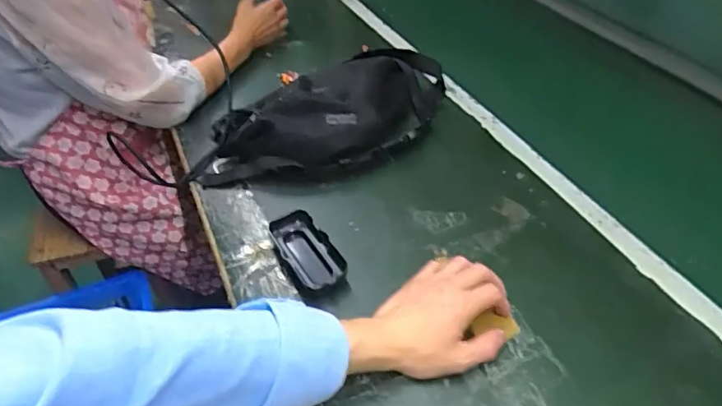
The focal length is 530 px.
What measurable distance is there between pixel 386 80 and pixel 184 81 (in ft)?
0.930

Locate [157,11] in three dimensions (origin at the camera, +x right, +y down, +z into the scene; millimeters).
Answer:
(-370, -349, 924)

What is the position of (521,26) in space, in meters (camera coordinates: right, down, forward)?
(0.318, -0.351, 1.070)

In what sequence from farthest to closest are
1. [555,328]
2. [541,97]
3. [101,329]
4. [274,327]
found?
[541,97] > [555,328] > [274,327] > [101,329]

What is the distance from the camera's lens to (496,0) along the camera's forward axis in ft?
3.607

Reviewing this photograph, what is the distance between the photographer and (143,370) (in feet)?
1.003

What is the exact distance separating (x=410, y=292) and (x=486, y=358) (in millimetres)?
88

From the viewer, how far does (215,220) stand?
0.636 metres

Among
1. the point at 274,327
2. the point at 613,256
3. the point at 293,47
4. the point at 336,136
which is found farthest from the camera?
the point at 293,47

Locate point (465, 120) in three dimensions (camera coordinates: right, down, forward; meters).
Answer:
(0.144, -0.115, 0.741)

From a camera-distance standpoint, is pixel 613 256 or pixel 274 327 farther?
pixel 613 256

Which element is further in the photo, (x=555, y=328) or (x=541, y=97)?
(x=541, y=97)

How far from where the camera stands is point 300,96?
699 mm

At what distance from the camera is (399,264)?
0.605m

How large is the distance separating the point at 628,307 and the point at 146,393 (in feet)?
1.487

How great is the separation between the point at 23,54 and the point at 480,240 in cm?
59.6

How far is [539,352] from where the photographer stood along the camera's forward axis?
51.5 centimetres

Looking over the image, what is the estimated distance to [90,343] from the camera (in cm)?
29.2

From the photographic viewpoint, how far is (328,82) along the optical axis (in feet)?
2.386

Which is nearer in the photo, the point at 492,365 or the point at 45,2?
the point at 492,365

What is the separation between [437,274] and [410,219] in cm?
11.8

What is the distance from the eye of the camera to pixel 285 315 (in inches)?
16.44

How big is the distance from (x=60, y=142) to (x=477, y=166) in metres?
0.591
